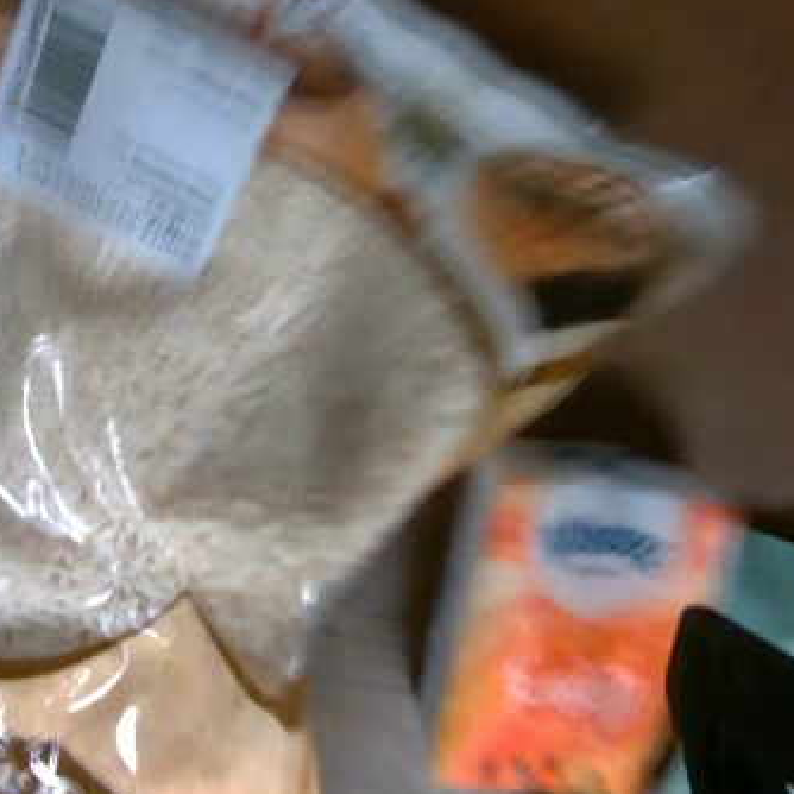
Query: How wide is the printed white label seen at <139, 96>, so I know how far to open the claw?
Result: 47 mm
